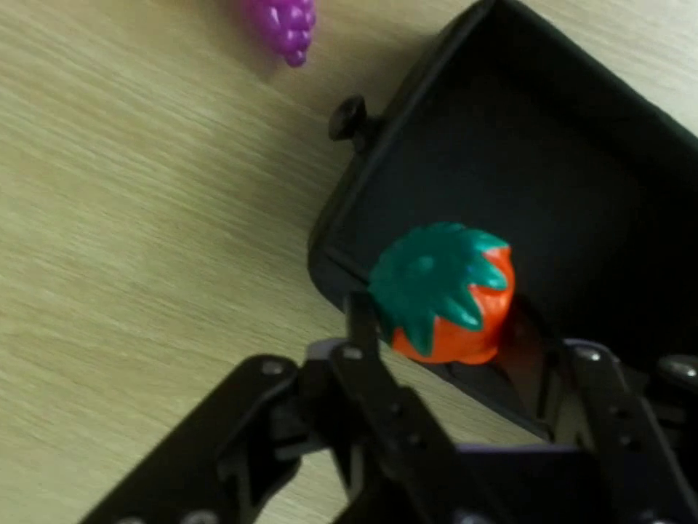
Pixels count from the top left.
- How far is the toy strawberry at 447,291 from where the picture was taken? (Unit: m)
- Depth: 0.152 meters.
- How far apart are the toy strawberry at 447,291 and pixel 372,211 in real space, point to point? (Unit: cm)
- It comes to 13.7 centimeters.
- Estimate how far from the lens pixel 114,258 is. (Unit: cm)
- The depth is 29.3 centimeters.
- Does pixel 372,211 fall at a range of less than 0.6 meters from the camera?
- yes
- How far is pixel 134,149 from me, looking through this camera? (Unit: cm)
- Roughly 28.1 centimeters from the viewpoint.
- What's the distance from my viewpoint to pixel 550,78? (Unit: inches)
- 9.5 inches, roughly.
